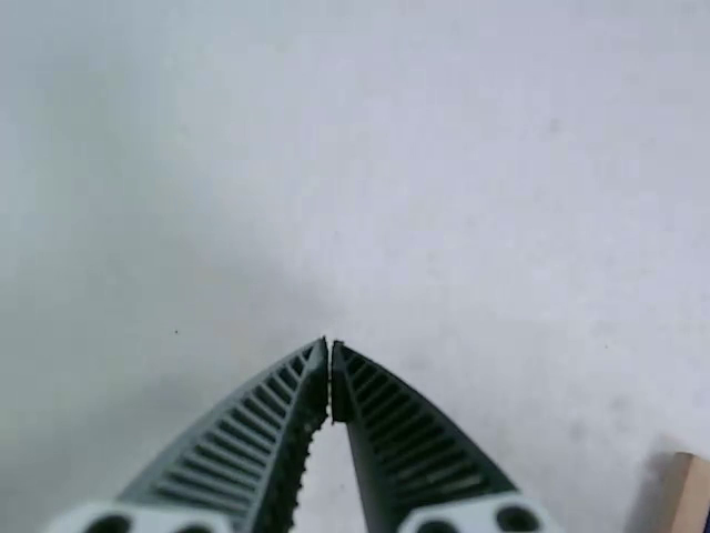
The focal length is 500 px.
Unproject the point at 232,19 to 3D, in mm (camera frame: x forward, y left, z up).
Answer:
(180, 39, 86)

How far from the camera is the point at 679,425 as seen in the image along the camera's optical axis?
16.9 cm

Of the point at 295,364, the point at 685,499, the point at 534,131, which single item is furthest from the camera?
the point at 534,131

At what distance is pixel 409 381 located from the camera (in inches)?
6.41

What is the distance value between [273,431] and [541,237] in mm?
125

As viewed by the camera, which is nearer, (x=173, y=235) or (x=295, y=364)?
(x=295, y=364)

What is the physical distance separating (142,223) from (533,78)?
15.0 cm

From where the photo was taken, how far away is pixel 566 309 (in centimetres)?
17.3

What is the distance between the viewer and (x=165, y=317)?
159 millimetres

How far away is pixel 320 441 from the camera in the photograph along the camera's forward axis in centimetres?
15.6

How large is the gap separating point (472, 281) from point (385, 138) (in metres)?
0.06

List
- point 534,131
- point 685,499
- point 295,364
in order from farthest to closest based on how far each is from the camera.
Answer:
1. point 534,131
2. point 685,499
3. point 295,364

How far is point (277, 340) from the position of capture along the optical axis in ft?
0.53

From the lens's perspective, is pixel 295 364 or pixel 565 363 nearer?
pixel 295 364

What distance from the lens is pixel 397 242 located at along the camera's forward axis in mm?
172

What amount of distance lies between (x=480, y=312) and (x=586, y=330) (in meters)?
0.04

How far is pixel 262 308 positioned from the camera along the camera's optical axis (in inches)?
6.40

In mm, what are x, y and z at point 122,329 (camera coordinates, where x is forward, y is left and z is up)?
(157, 68, -21)

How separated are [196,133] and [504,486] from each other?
0.464 ft

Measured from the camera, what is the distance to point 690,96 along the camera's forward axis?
196 millimetres

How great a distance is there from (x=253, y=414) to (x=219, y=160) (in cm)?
9.9

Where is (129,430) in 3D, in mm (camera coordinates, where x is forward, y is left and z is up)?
(151, 64, -51)
